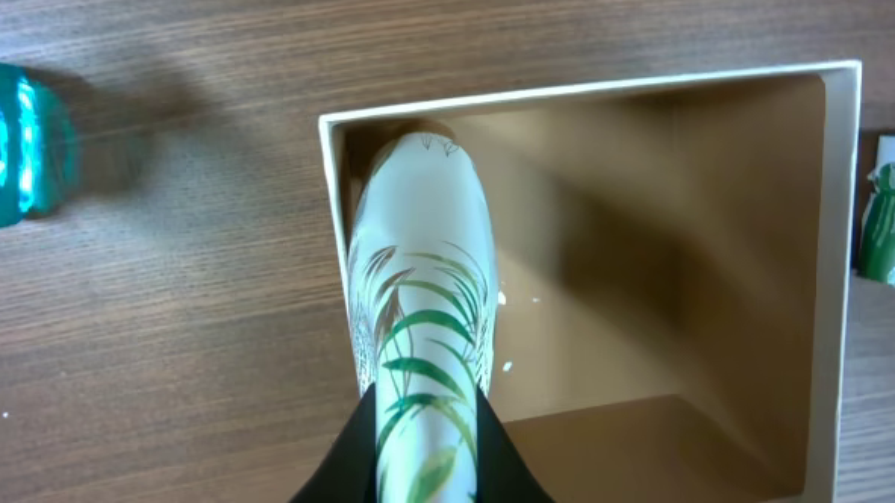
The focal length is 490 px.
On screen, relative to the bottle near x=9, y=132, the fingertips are lower.
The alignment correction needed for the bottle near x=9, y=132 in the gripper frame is 183 millimeters left and 17 millimeters up.
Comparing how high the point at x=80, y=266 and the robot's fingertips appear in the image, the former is higher.
